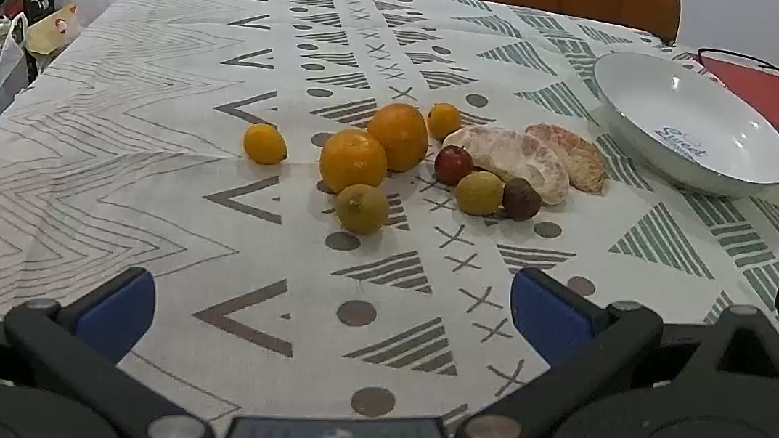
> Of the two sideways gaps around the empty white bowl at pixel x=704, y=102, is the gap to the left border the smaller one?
No
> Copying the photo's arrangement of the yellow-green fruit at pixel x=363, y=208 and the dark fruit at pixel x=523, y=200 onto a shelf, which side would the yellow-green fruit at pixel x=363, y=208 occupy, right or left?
Left
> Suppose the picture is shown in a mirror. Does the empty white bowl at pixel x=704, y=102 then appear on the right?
No
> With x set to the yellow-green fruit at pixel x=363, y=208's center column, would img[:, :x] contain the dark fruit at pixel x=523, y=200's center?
No
